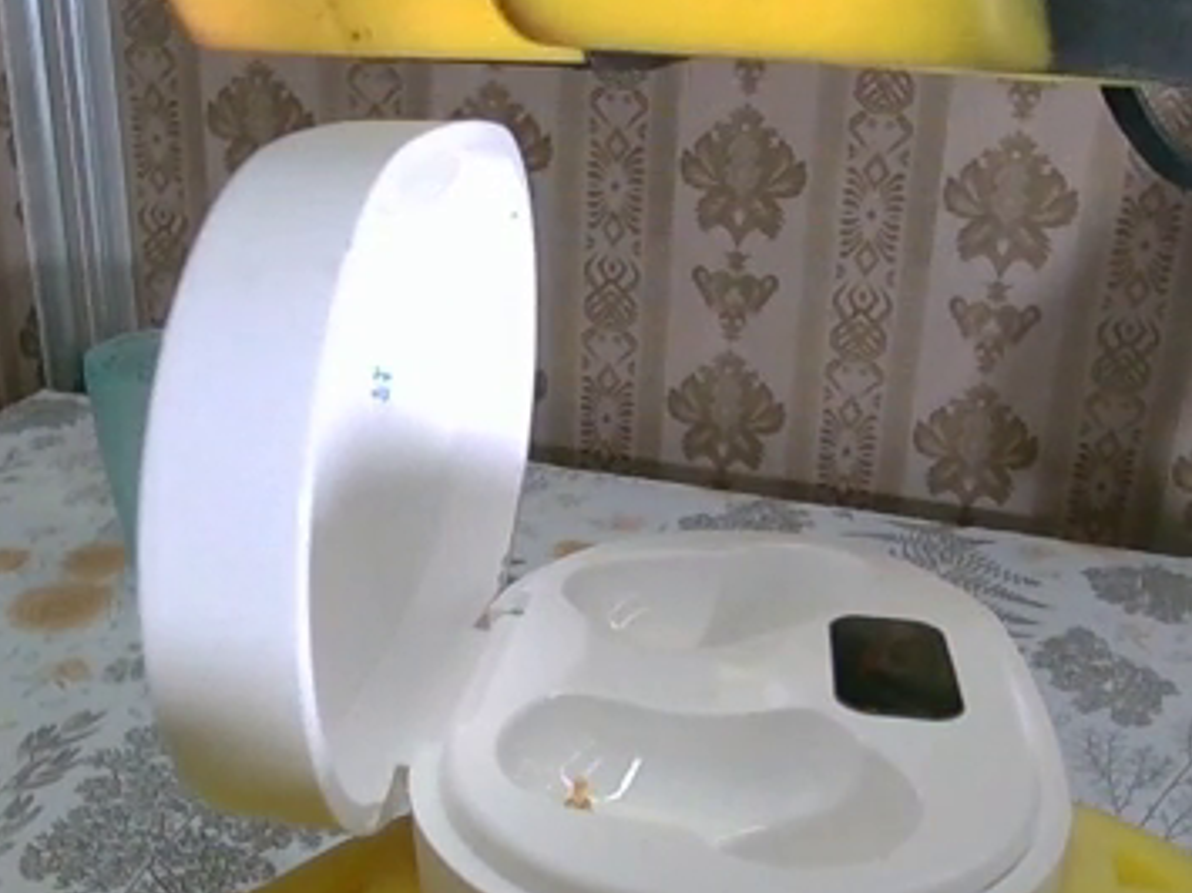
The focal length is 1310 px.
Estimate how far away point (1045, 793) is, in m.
0.074
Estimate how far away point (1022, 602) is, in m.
0.605
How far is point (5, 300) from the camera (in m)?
0.755
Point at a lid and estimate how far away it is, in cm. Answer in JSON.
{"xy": [293, 538], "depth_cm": 6.7}
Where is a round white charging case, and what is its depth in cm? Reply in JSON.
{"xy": [726, 783], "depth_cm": 7.3}
